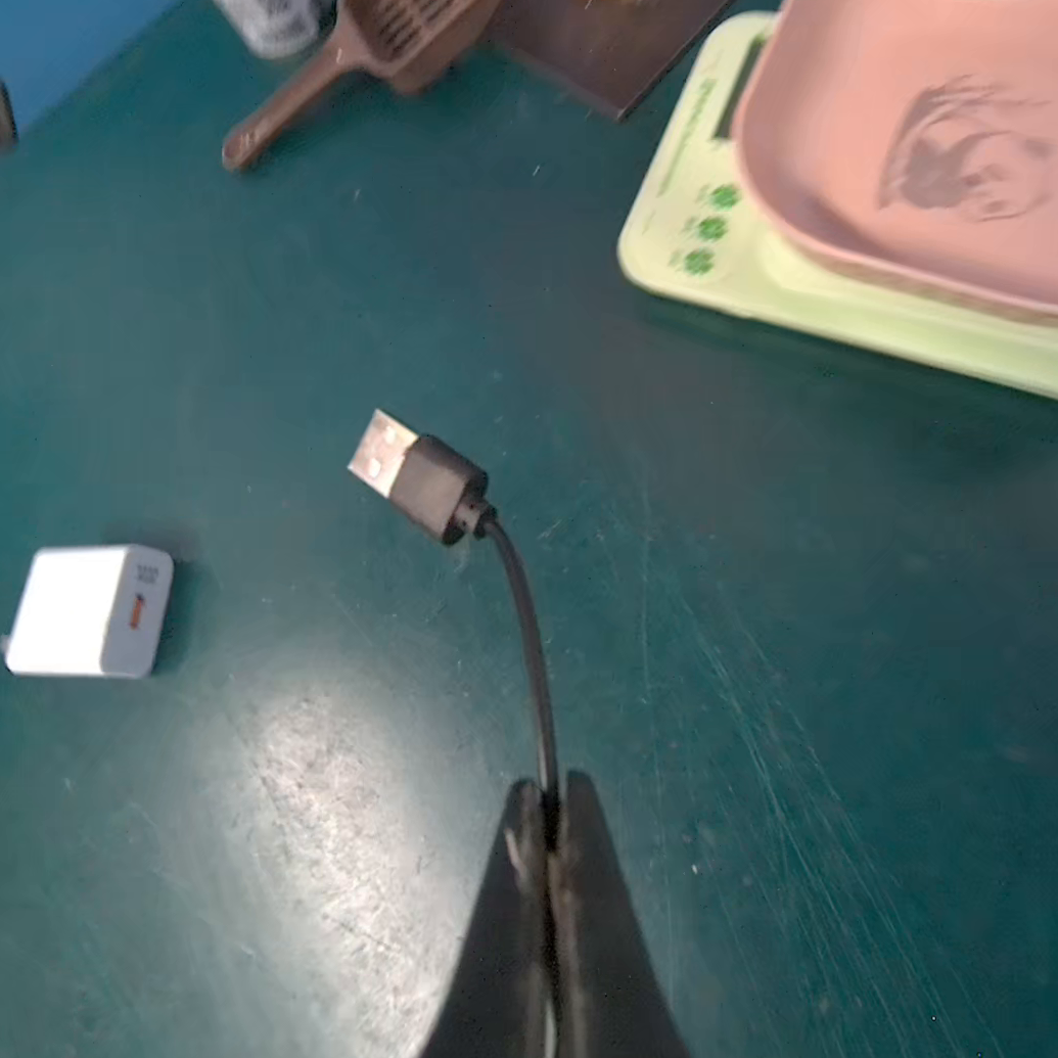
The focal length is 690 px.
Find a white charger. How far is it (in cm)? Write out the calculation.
Position in the image: (91, 609)
Edges: (18, 608), (166, 613)
Span in pixels = √((166 - 18)² + (613 - 608)²) = 148 px
True span ≈ 6.5 cm
Depth = focal length · true span / span in pixels = 690 · 6.5 / 148 = 30.3 cm
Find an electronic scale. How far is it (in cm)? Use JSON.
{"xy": [670, 224], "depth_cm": 29.1}
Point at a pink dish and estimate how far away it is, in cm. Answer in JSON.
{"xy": [1042, 95], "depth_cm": 23.9}
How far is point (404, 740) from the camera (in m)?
0.26
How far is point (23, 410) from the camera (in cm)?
39.4
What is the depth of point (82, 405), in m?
0.38
